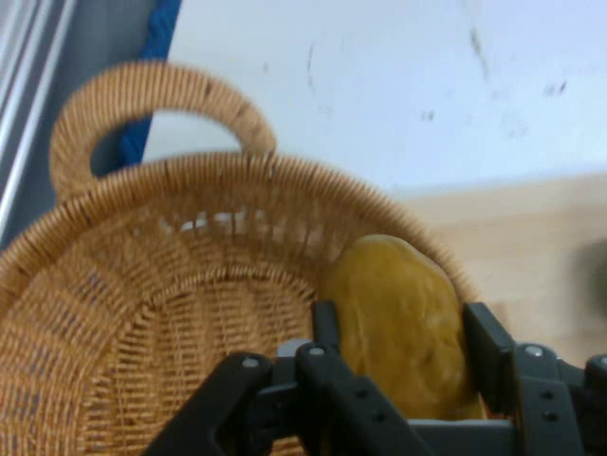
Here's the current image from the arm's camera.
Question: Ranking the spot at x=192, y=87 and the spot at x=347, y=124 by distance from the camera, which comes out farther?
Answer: The spot at x=347, y=124

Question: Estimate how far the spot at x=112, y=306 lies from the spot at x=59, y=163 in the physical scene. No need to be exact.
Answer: 95 millimetres

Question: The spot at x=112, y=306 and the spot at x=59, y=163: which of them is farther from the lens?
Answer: The spot at x=112, y=306

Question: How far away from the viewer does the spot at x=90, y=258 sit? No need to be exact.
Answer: 314 millimetres

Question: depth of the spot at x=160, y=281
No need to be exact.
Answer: 340 millimetres

